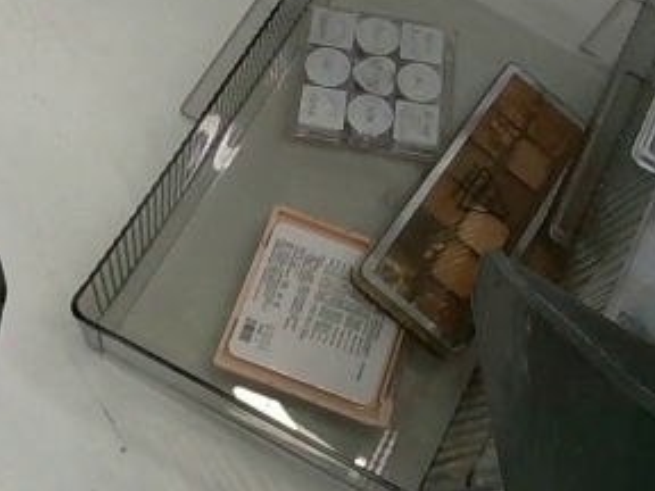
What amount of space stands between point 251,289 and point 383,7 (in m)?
0.155

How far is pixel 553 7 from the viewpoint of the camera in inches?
16.52

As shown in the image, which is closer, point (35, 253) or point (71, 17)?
point (35, 253)

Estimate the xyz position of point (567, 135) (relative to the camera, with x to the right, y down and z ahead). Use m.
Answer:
(0.105, -0.049, 0.396)

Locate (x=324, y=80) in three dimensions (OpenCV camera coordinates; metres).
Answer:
(-0.002, -0.072, 0.387)

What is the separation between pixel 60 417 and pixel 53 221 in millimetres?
79

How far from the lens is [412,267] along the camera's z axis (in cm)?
35.4

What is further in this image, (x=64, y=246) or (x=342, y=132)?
(x=342, y=132)

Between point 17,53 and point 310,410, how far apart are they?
19.8cm

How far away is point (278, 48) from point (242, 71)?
0.031 m

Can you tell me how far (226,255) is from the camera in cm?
36.7

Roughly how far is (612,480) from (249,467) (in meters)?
0.261

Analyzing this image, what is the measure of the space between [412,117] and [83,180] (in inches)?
5.63

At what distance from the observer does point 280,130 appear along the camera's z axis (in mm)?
390

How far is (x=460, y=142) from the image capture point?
37.5 centimetres

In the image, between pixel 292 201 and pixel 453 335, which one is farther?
pixel 292 201

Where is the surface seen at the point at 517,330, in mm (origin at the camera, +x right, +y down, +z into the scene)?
(27, 12, 131)

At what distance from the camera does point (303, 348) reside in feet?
1.126

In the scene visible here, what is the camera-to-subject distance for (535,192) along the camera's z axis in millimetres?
382

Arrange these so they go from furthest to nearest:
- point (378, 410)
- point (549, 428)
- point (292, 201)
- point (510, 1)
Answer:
1. point (510, 1)
2. point (292, 201)
3. point (378, 410)
4. point (549, 428)

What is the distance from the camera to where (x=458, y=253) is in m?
0.362

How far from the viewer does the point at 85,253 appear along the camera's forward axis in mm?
357

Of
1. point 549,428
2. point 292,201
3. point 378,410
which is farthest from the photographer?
point 292,201
